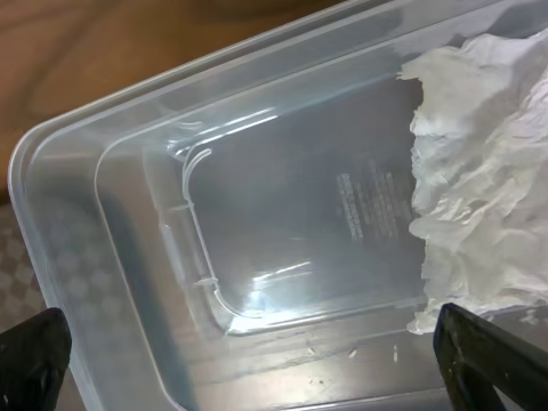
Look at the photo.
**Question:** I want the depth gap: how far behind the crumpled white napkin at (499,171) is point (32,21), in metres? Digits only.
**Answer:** 0.050

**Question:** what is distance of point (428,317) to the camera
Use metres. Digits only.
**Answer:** 0.168

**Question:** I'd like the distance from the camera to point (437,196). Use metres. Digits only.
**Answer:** 0.170

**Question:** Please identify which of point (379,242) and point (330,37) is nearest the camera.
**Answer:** point (330,37)

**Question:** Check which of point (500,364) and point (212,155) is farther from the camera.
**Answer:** point (212,155)

